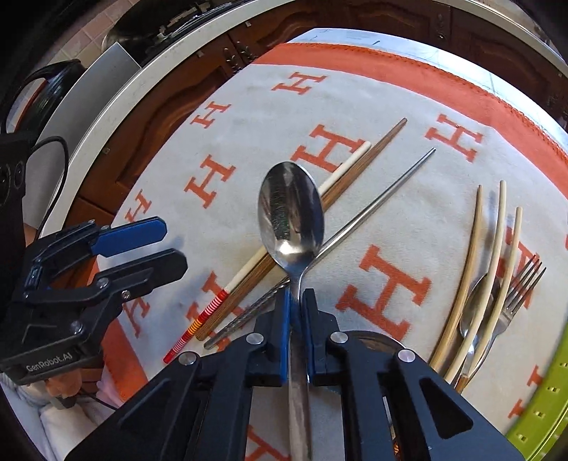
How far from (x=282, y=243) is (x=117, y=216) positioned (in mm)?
266

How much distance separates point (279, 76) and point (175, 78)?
0.692 ft

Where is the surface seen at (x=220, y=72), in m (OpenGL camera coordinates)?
(-0.147, 0.343, -0.319)

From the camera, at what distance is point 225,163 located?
18.5 cm

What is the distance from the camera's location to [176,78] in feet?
0.847

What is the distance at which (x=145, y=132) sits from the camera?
284 millimetres

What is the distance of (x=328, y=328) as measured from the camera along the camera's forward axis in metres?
0.089

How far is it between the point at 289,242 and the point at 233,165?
0.346 ft

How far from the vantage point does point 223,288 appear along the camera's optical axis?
14.5 centimetres

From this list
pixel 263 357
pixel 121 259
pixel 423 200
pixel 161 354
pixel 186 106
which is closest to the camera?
pixel 263 357

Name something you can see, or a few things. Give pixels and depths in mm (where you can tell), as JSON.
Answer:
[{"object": "fork", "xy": [521, 284]}, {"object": "steel spoon", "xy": [290, 209], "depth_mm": 120}]

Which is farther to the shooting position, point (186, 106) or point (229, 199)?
point (186, 106)

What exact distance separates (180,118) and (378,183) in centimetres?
38.8

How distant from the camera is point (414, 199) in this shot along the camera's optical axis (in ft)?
0.420

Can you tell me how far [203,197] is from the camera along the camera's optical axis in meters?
0.180

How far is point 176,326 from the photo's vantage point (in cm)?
15.0

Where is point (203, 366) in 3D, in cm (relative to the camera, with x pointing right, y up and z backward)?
(-3.4, -4.6, -6.6)

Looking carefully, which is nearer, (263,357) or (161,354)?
(263,357)
